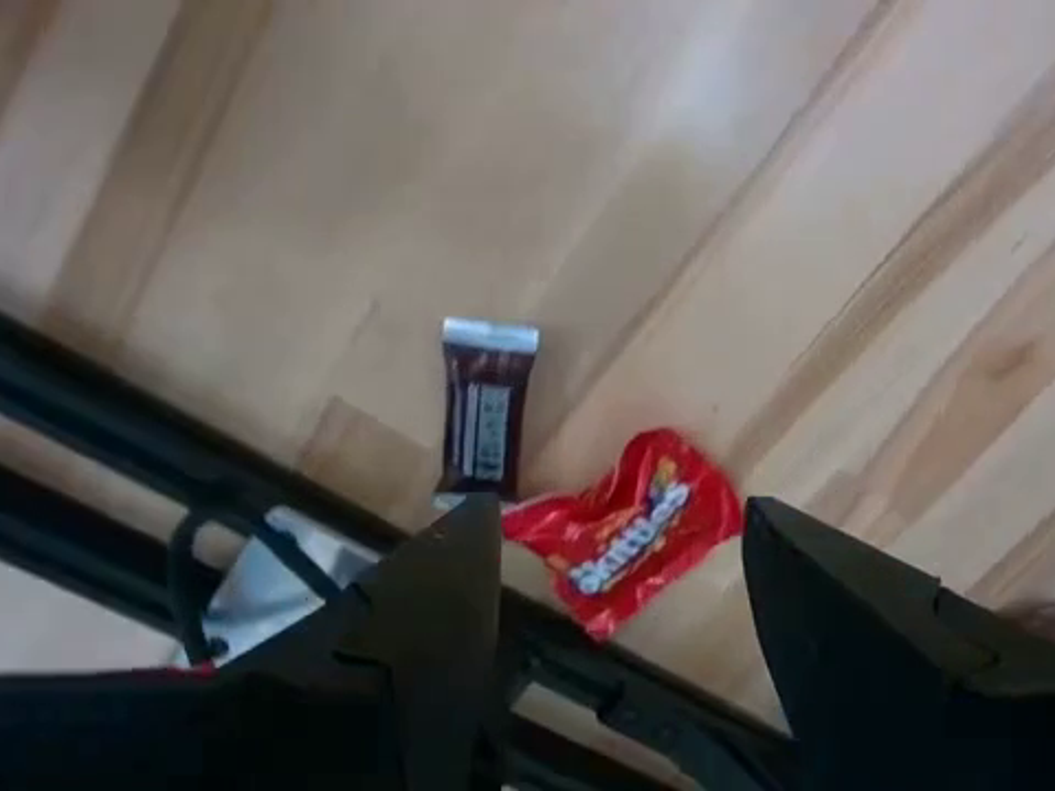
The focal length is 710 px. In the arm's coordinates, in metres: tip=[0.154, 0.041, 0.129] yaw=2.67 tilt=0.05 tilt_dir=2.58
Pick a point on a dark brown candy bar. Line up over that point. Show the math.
Dark brown candy bar: at (489, 350)
Where the gripper would land: (571, 316)
Offset right in the image ≈ -0.028 m
Offset up in the image ≈ -0.010 m
Image right, in the arm's axes = (cos(yaw), sin(yaw)) = (cos(2.67), sin(2.67)) = (-0.891, 0.454)
Image up, in the arm's axes = (-sin(yaw), cos(yaw)) = (-0.454, -0.891)
Move = offset right · image right + offset up · image up = -0.028 · (-0.891, 0.454) + (-0.010) · (-0.454, -0.891) = (0.029, -0.004) m
New position = tip + move = (0.154, 0.041) + (0.029, -0.004) = (0.183, 0.037) m
Distance to move = √(0.029² + (-0.004)²) = 0.029 m
Lined up already (within 0.02 m)? 0.029 ≥ 0.02, so no
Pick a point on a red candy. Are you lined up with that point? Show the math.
Red candy: at (620, 537)
Where the gripper would land: (571, 316)
Offset right in the image ≈ 0.017 m
Offset up in the image ≈ -0.078 m
Image right, in the arm's axes = (cos(yaw), sin(yaw)) = (cos(2.67), sin(2.67)) = (-0.891, 0.454)
Image up, in the arm's axes = (-sin(yaw), cos(yaw)) = (-0.454, -0.891)
Move = offset right · image right + offset up · image up = 0.017 · (-0.891, 0.454) + (-0.078) · (-0.454, -0.891) = (0.020, 0.077) m
New position = tip + move = (0.154, 0.041) + (0.020, 0.077) = (0.174, 0.118) m
Distance to move = √(0.020² + 0.077²) = 0.080 m
Lined up (within 0.02 m)? 0.080 ≥ 0.02, so no
